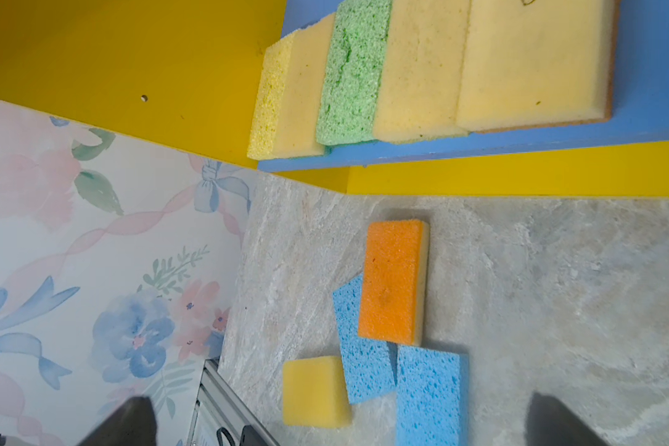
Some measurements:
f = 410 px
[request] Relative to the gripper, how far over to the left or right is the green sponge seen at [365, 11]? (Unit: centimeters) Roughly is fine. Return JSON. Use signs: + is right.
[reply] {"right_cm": 2}
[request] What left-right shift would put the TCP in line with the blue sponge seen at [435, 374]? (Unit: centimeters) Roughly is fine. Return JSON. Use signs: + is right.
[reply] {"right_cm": 9}
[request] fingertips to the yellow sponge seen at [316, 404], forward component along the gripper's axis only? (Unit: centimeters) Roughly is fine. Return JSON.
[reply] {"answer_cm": 26}
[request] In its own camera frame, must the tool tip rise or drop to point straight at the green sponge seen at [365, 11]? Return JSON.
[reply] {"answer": "up"}
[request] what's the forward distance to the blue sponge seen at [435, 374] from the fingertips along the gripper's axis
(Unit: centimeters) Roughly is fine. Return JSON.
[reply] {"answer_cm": 21}
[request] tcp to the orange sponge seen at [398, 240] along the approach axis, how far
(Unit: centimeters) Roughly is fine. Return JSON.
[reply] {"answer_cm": 30}
